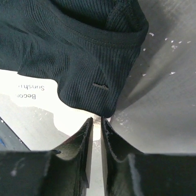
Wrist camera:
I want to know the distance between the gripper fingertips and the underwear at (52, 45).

Roughly 3 inches.

